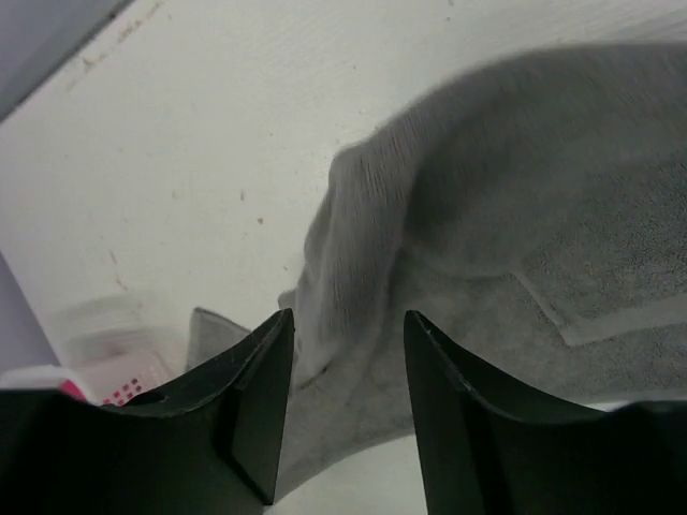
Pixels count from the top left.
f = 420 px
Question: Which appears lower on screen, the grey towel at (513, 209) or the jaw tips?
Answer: the jaw tips

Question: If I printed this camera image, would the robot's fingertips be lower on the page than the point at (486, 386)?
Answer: no

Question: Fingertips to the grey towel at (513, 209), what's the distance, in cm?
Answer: 15.9 cm

